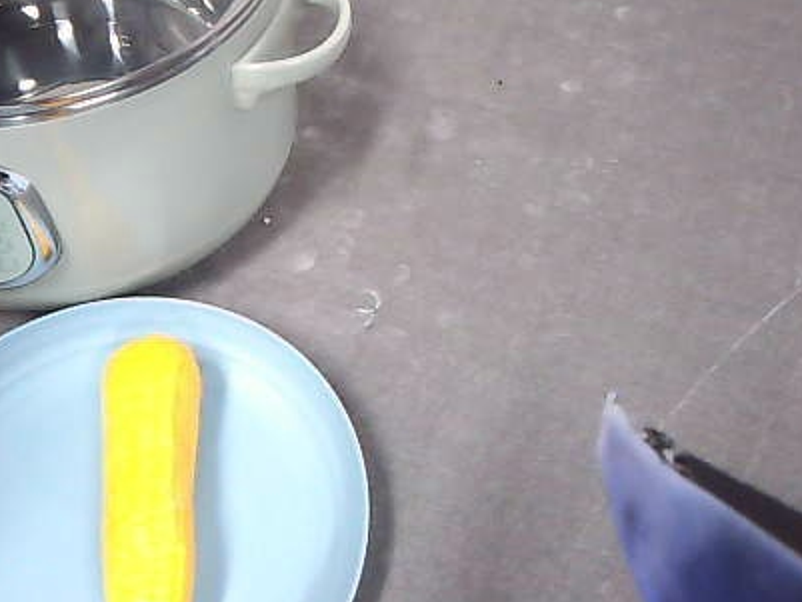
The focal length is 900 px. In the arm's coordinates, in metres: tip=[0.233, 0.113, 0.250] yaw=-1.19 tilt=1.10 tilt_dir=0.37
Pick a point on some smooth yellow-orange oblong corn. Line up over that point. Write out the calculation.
Smooth yellow-orange oblong corn: at (151, 499)
Where the gripper would land: below the image
Gap right in the image ~ -0.051 m
Gap up in the image ~ 0.090 m
Image right, in the arm's axes = (cos(yaw), sin(yaw)) = (cos(-1.19), sin(-1.19)) = (0.372, -0.928)
Image up, in the arm's axes = (-sin(yaw), cos(yaw)) = (0.928, 0.372)
Move = gap right * image right + gap up * image up = -0.051 * (0.372, -0.928) + 0.090 * (0.928, 0.372) = (0.065, 0.081) m
New position = tip + move = (0.233, 0.113) + (0.065, 0.081) = (0.298, 0.194) m
Distance to move = sqrt(0.065**2 + 0.081**2) = 0.104 m
Lined up before the move (within 0.02 m)? 0.104 >= 0.02, so no
